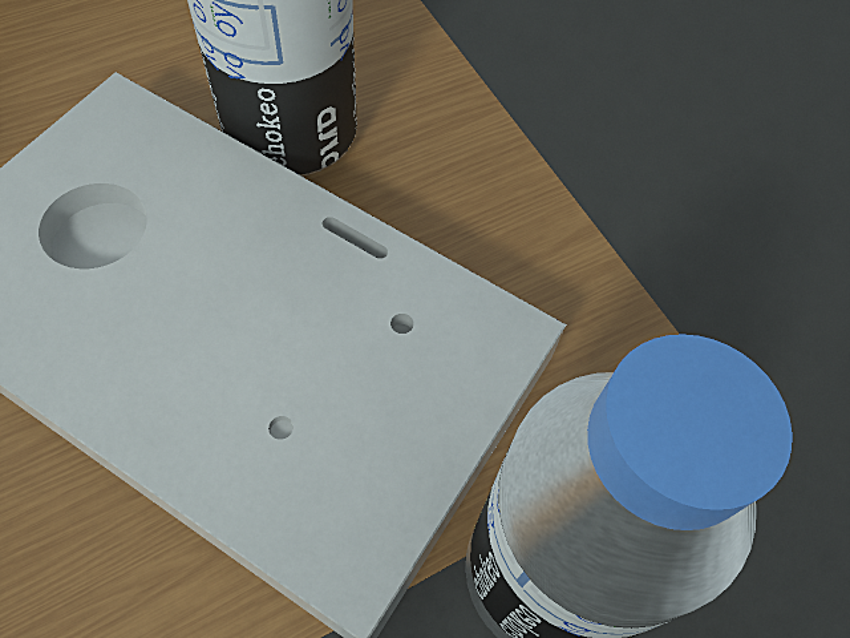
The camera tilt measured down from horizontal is 61 degrees.
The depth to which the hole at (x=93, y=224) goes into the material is 1.1 centimeters.
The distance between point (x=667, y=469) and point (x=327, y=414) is 12.6 centimeters.
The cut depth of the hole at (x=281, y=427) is 0.4 centimeters.
